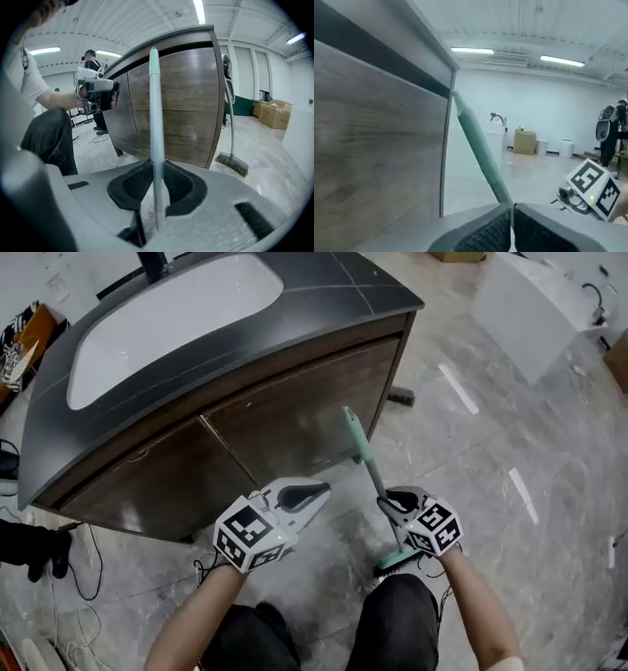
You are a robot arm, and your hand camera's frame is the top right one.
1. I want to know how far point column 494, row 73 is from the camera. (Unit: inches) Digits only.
192.0
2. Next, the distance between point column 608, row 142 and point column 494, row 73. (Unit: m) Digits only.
3.936
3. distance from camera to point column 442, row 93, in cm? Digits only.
32.8
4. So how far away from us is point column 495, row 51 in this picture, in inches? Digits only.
161.2
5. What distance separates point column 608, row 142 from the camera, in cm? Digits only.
203.0
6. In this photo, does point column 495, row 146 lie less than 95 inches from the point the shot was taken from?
yep
